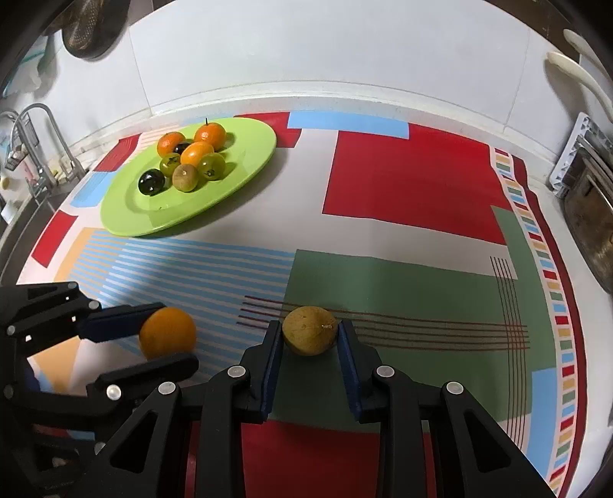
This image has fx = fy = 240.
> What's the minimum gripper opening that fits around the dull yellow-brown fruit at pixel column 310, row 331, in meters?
0.027
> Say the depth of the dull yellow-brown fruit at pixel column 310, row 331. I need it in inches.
4.2
